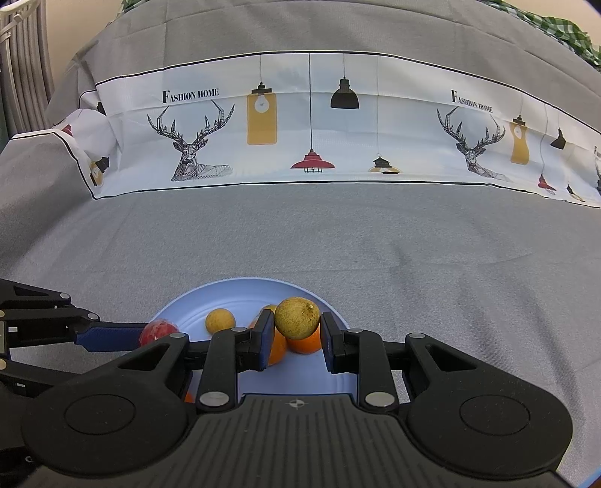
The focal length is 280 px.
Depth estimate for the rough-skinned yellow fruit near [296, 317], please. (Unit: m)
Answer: 0.138 metres
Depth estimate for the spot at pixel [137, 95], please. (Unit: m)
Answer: 0.471 metres
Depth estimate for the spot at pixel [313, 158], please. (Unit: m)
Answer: 0.526 metres
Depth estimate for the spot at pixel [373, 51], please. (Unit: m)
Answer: 0.445 metres
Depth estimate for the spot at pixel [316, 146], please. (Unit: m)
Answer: 0.533 metres
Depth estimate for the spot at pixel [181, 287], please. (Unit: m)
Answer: 0.302 metres
